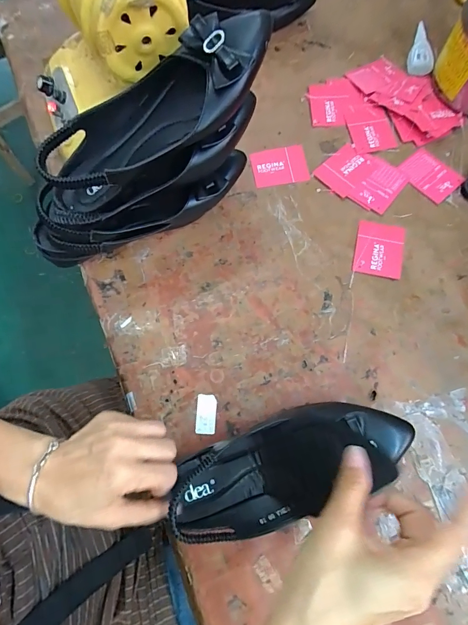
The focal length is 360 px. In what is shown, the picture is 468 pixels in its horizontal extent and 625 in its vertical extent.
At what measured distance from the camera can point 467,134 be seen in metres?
0.478

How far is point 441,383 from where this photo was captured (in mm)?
386

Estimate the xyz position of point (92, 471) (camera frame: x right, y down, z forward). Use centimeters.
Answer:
(-11.0, 12.4, 27.6)

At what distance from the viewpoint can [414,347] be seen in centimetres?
39.8

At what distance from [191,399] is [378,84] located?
499mm

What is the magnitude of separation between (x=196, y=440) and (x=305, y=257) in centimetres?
24.7

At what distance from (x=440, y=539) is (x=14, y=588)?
1.058 ft

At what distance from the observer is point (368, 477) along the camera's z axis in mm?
247

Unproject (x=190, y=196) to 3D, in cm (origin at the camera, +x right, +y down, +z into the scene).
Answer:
(-4.8, -12.8, 39.4)

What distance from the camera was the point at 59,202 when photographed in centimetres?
35.7

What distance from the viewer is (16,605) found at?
28.4 centimetres

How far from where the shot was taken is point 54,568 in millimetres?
317

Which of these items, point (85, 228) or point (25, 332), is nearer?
point (85, 228)

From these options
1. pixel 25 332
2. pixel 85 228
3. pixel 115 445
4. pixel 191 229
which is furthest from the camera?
pixel 25 332

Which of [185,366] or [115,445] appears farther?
[185,366]

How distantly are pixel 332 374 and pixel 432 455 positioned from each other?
126mm

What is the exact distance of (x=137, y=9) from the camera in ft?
1.049

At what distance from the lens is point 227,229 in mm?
447

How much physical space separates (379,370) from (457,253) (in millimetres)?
180

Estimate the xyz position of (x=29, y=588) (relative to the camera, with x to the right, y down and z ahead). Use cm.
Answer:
(-17.0, 23.0, 29.6)

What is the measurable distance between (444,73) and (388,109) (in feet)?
0.260

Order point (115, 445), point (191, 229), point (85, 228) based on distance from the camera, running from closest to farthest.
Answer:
point (115, 445)
point (85, 228)
point (191, 229)

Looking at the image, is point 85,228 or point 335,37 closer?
point 85,228
